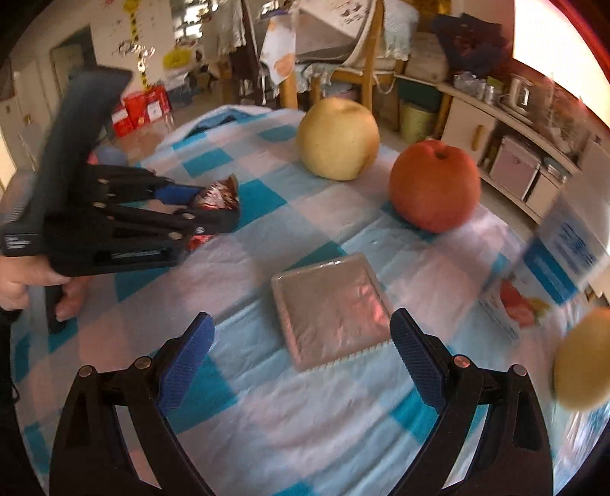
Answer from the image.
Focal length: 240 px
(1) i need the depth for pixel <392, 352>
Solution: Roughly 11.4 cm.
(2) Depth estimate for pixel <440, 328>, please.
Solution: Roughly 12.0 cm.
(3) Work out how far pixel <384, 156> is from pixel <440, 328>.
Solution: Roughly 20.1 cm.
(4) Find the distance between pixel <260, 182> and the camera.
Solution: Roughly 22.0 cm.
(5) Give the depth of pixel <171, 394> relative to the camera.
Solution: Roughly 6.1 cm.
